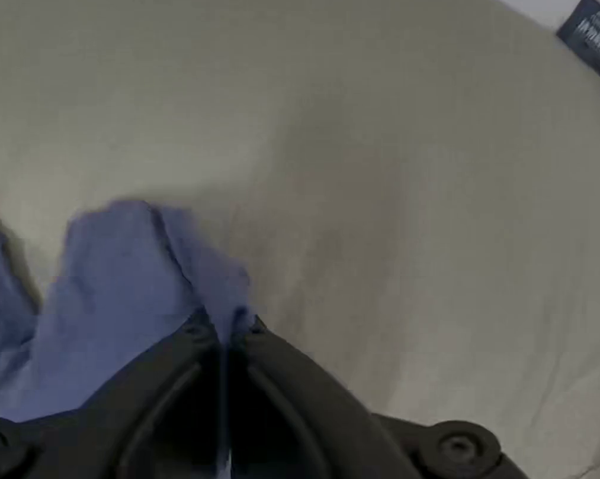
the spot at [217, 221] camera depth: 231 millimetres.
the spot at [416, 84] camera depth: 314 millimetres.
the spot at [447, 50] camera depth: 351 millimetres.
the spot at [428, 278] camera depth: 260 millimetres.
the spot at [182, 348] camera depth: 86 millimetres.
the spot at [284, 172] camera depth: 252 millimetres.
